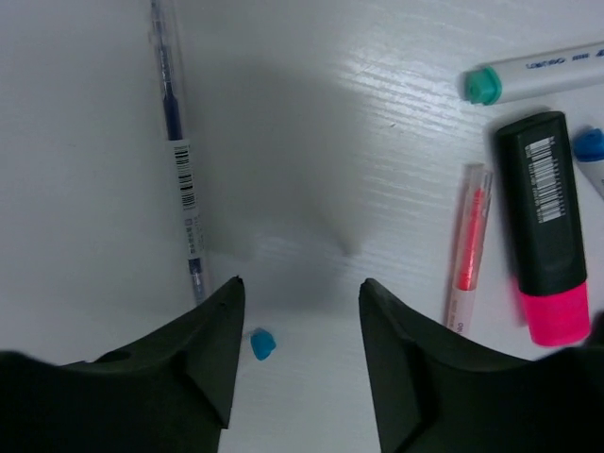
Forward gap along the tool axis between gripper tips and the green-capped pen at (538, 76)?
About 3.9 cm
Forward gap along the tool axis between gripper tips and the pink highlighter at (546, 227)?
About 1.2 cm
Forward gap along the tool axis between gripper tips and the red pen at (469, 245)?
About 1.6 cm
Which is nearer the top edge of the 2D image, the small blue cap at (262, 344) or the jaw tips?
The jaw tips
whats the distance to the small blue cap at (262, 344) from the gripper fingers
About 4.6 cm
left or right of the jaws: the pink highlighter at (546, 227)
Right
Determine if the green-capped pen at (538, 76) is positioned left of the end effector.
No
